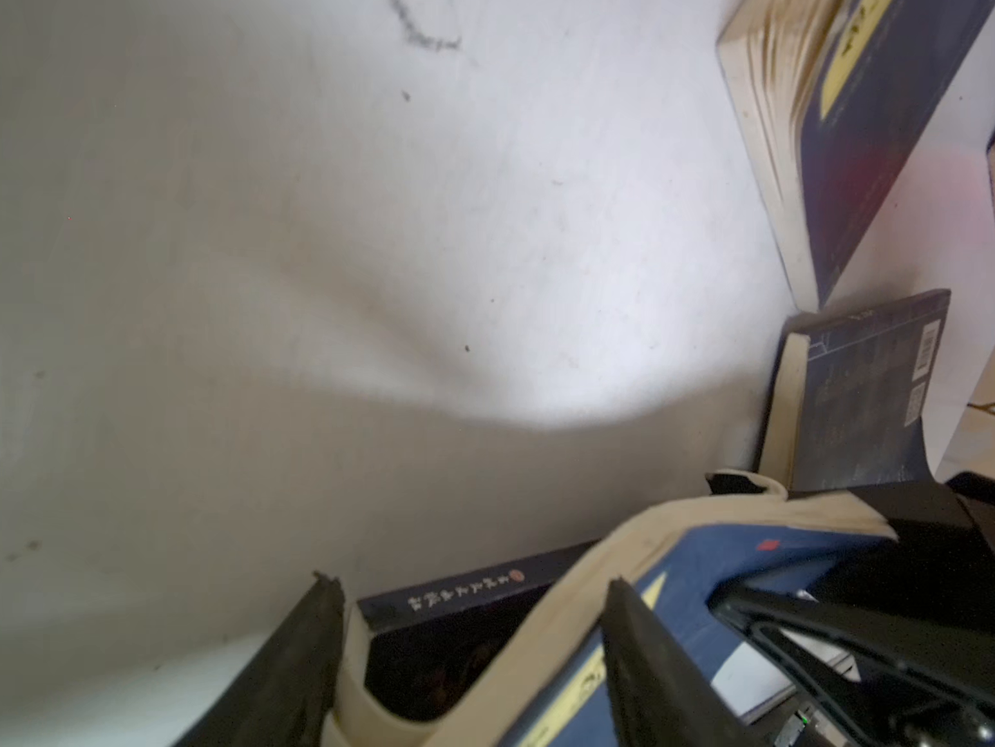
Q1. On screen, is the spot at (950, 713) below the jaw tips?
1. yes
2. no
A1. 1

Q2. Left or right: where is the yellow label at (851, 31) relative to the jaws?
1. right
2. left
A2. 1

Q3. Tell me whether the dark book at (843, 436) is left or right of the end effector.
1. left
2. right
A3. 2

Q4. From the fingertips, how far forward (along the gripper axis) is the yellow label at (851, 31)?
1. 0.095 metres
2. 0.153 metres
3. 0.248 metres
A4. 1

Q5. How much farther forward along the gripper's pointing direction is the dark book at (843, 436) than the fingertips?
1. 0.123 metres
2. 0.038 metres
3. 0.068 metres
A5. 1

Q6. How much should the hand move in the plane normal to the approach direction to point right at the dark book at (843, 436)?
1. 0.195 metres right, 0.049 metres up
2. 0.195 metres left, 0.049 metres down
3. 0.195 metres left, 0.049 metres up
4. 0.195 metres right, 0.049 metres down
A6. 4

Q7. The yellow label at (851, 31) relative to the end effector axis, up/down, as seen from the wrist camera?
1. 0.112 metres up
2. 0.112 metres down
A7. 1

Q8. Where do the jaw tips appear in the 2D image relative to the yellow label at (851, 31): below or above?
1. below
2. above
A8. 1

